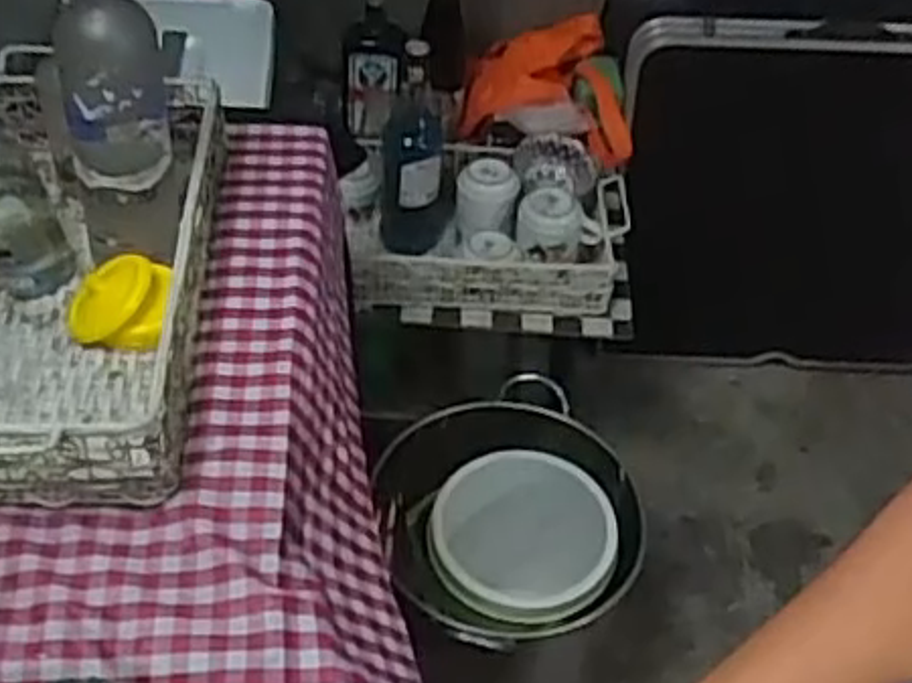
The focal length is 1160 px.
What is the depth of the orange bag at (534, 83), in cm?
172.4
